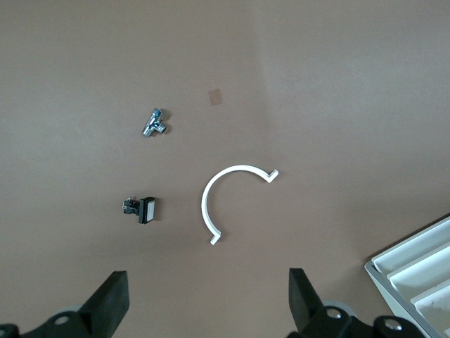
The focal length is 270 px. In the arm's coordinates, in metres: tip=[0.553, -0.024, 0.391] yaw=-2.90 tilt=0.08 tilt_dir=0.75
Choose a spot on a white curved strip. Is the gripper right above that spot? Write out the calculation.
White curved strip: at (236, 168)
Spot straight below the gripper: (235, 177)
Error right in the picture: about 0.002 m
Error up in the picture: about 0.019 m
Picture right, in the arm's axes = (cos(yaw), sin(yaw)) = (cos(-2.90), sin(-2.90)) = (-0.971, -0.239)
Picture up, in the arm's axes = (-sin(yaw), cos(yaw)) = (0.239, -0.971)
Move = error right * picture right + error up * picture up = 0.002 * (-0.971, -0.239) + 0.019 * (0.239, -0.971) = (0.003, -0.019) m
New position = tip + move = (0.553, -0.024) + (0.003, -0.019) = (0.556, -0.043) m
Length of the move = sqrt(0.003^2 + (-0.019)^2) = 0.019 m
Lined up (within 0.02 m)? 0.019 < 0.02, so yes
